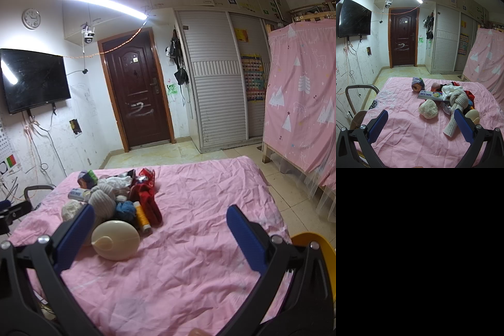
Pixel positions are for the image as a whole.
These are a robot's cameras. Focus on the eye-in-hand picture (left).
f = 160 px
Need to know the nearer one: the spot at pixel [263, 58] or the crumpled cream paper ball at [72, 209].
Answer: the crumpled cream paper ball at [72, 209]
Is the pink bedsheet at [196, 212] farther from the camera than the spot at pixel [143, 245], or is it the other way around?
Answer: the pink bedsheet at [196, 212]
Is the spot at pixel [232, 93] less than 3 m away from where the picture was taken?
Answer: yes
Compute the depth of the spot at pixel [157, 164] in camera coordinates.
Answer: 214.7 cm
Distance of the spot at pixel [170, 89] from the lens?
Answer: 230.8 cm
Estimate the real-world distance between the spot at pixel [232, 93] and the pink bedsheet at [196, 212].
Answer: 203.7 cm
